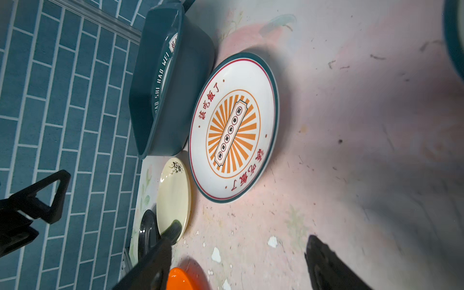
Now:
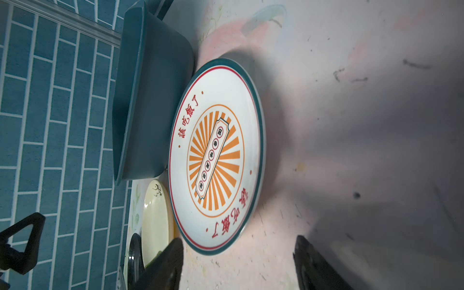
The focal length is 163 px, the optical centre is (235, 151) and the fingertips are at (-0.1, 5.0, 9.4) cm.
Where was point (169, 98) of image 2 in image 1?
[192, 86]
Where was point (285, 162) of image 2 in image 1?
[291, 127]
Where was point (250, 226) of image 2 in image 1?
[262, 179]
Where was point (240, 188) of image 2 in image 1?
[256, 149]
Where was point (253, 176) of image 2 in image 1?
[268, 138]
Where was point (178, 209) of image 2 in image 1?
[198, 176]
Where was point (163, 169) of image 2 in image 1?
[181, 149]
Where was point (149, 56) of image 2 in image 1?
[183, 49]
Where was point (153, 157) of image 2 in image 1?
[175, 136]
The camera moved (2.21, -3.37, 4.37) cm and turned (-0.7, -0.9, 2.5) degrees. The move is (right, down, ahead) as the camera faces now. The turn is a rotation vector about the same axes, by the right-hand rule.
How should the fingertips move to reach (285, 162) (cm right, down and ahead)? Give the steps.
Same point in image 1: (291, 127)
Lens distortion: small, but non-square pixels can throw off triangulation
Estimated depth ≈ 11.6 cm
Right of the camera = (x - centre x) × depth / focal length = (285 - 235) × 11.6 / 163 = 3.6 cm
Down from the camera = (y - centre y) × depth / focal length = (162 - 151) × 11.6 / 163 = 0.8 cm
Offset = (right, down, depth) - fingertips = (3.6, 0.8, 11.6) - (-0.1, 5.0, 9.4) = (3.7, -4.2, 2.2) cm
If I closed now, would that point be between the fingertips? no
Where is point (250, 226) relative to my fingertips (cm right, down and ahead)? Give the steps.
Same point in image 1: (262, 179)
Lens distortion: small
Without the rotation = (262, 179) rotated by (0.7, 0.9, -2.5) degrees = (266, 176)
Parallax in y = 176 - 226 = -50 px
Pixels from centre = 176 - 151 = 25 px
Depth = (focal length × move down - pixels from centre × move ahead) / parallax = (163 × (-3.37) - 25 × 4.37) / (-50) = (-549.31 - 109.25) / (-50) = -658.56 / (-50) = 13.2 cm
Right of the camera ≈ 1.2 cm
Down from the camera ≈ 5.7 cm
Offset = (right, down, depth) - fingertips = (1.2, 5.7, 13.2) - (-0.1, 5.0, 9.4) = (1.3, 0.7, 3.8) cm
If I closed now, would that point be between the fingertips? no
